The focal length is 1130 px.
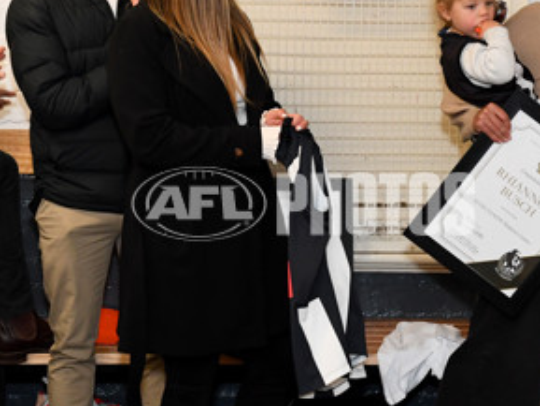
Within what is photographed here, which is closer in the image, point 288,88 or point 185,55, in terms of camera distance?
point 185,55

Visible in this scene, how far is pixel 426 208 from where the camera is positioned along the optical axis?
10.2 feet

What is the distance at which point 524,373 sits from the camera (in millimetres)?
3084

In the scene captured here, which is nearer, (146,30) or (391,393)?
(146,30)

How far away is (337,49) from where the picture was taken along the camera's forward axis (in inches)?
142

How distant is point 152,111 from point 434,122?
51.5 inches

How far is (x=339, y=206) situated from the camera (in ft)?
9.92

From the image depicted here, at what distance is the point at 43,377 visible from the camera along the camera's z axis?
143 inches

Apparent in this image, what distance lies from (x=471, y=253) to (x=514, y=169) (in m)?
0.25

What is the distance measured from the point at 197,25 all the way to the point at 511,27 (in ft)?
3.04

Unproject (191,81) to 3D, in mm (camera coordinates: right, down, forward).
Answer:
(-186, -288, 2699)

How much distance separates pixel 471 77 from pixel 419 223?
0.42 meters

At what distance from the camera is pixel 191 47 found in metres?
2.69

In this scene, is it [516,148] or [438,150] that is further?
[438,150]

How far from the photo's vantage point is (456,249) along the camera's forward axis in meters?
3.07

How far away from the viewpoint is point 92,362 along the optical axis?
3295 millimetres

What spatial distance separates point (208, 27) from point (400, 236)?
127 centimetres

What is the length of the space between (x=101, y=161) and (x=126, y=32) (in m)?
0.52

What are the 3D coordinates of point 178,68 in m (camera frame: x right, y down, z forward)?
(-0.22, -0.32, 2.69)

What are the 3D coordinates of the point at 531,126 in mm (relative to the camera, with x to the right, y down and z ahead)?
(691, -203, 2976)

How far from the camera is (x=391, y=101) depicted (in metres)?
3.65
